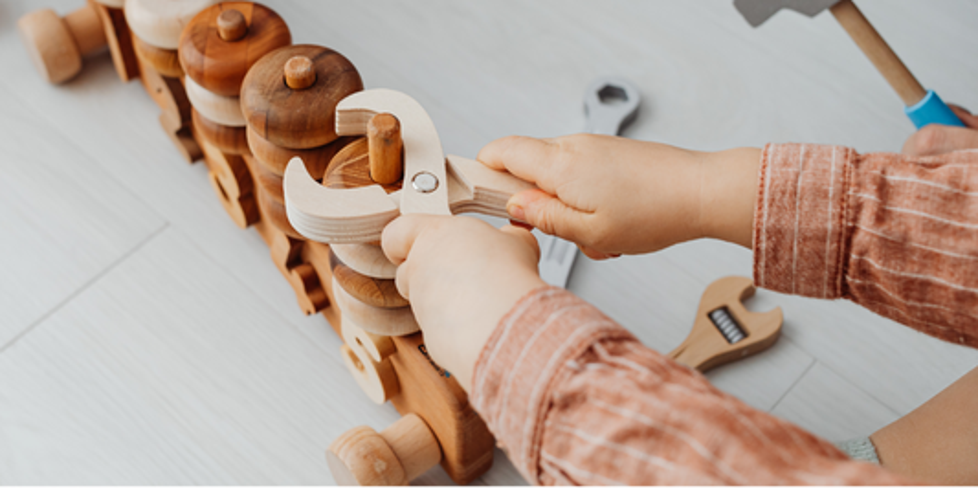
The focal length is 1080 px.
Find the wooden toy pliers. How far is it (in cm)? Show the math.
Pixel: (419, 178)
Edges: (285, 193), (531, 184)
Span in the image = sqrt((531 - 285)**2 + (193 - 184)**2) = 246 px
Real span ~ 12.6 cm
Distance from the camera = focal length * real span / span in the image = 1080 * 12.6 / 246 = 55.3 cm
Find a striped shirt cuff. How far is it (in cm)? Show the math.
Pixel: (533, 367)
Edges: (498, 439), (569, 292)
Span in the image = sqrt((569 - 498)**2 + (439 - 292)**2) = 163 px
Real span ~ 7.3 cm
Distance from the camera = focal length * real span / span in the image = 1080 * 7.3 / 163 = 48.4 cm
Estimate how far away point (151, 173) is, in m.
0.83
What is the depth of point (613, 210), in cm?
57.0
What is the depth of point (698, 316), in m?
0.76
